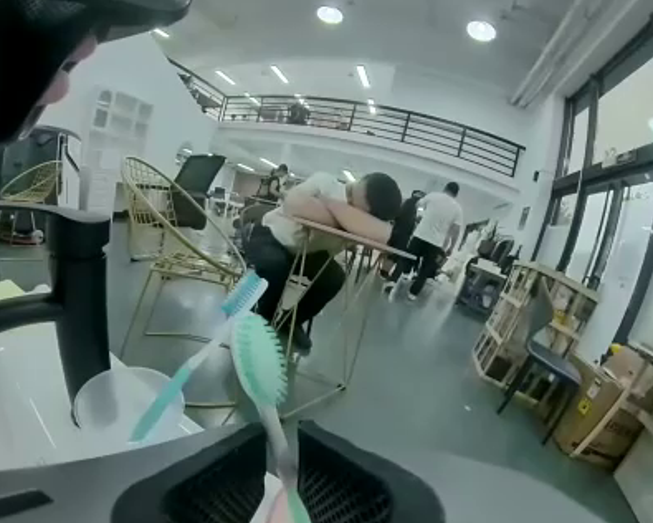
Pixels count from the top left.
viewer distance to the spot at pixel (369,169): 557.3 cm.
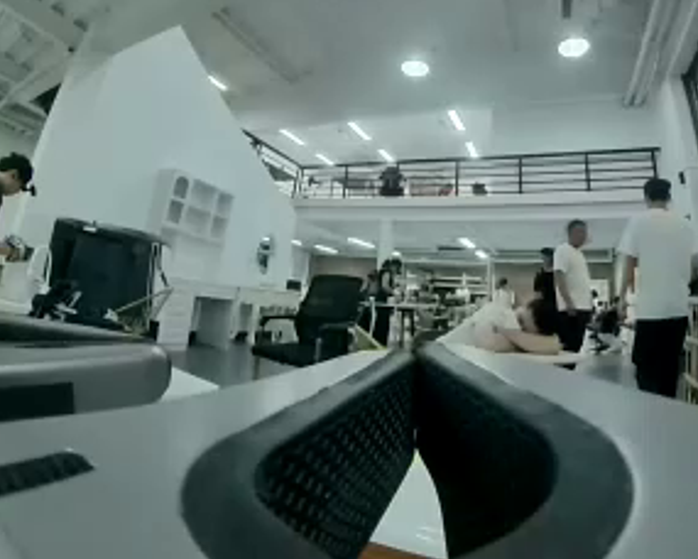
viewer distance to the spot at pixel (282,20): 544.7 cm.
